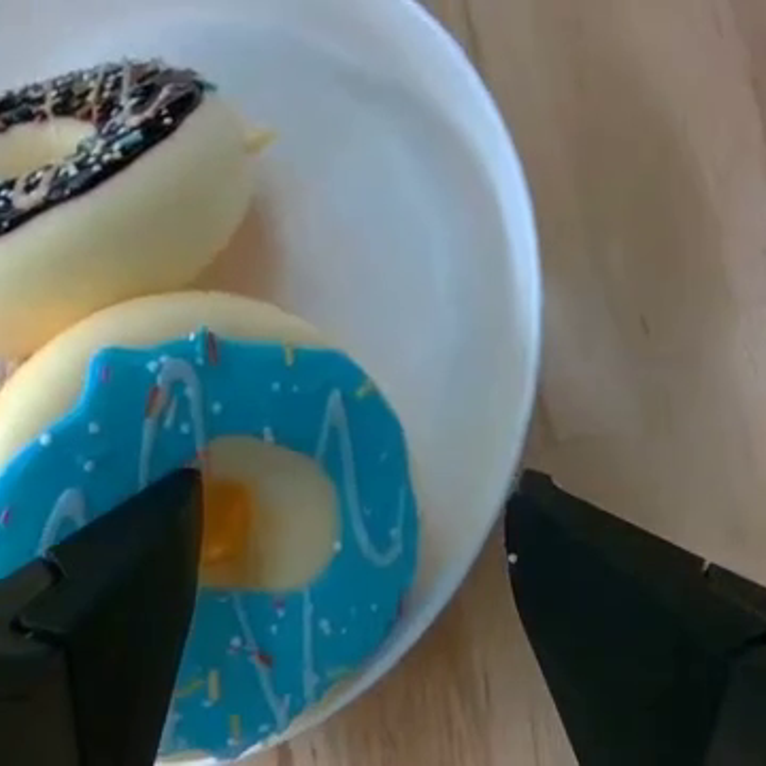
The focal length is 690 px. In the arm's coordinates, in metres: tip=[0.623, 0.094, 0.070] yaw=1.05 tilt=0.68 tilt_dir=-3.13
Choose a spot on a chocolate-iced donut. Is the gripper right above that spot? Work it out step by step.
Chocolate-iced donut: pixel (43, 192)
Where the gripper would land: (380, 512)
Offset right in the image ≈ -0.046 m
Offset up in the image ≈ 0.053 m
Image right, in the arm's axes = (cos(yaw), sin(yaw)) = (cos(1.05), sin(1.05)) = (0.498, 0.867)
Image up, in the arm's axes = (-sin(yaw), cos(yaw)) = (-0.867, 0.498)
Move = offset right × image right + offset up × image up = -0.046 × (0.498, 0.867) + 0.053 × (-0.867, 0.498) = (-0.069, -0.013) m
New position = tip + move = (0.623, 0.094) + (-0.069, -0.013) = (0.554, 0.081) m
Length of the move = √((-0.069)² + (-0.013)²) = 0.070 m
Lined up (within 0.02 m)? 0.070 ≥ 0.02, so no
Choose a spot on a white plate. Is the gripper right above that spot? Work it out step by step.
White plate: pixel (471, 235)
Where the gripper would land: (380, 512)
Offset right in the image ≈ 0.015 m
Offset up in the image ≈ 0.057 m
Image right, in the arm's axes = (cos(yaw), sin(yaw)) = (cos(1.05), sin(1.05)) = (0.498, 0.867)
Image up, in the arm's axes = (-sin(yaw), cos(yaw)) = (-0.867, 0.498)
Move = offset right × image right + offset up × image up = 0.015 × (0.498, 0.867) + 0.057 × (-0.867, 0.498) = (-0.042, 0.041) m
New position = tip + move = (0.623, 0.094) + (-0.042, 0.041) = (0.581, 0.135) m
Length of the move = √((-0.042)² + 0.041²) = 0.059 m
Lined up (within 0.02 m)? 0.059 ≥ 0.02, so no
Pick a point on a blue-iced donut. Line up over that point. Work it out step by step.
Blue-iced donut: pixel (298, 426)
Where the gripper would land: (380, 512)
Offset right in the image ≈ -0.009 m
Offset up in the image ≈ 0.013 m
Image right, in the arm's axes = (cos(yaw), sin(yaw)) = (cos(1.05), sin(1.05)) = (0.498, 0.867)
Image up, in the arm's axes = (-sin(yaw), cos(yaw)) = (-0.867, 0.498)
Move = offset right × image right + offset up × image up = -0.009 × (0.498, 0.867) + 0.013 × (-0.867, 0.498) = (-0.016, -0.001) m
New position = tip + move = (0.623, 0.094) + (-0.016, -0.001) = (0.607, 0.093) m
Length of the move = √((-0.016)² + (-0.001)²) = 0.016 m
Lined up before moving (within 0.02 m)? 0.016 < 0.02, so yes
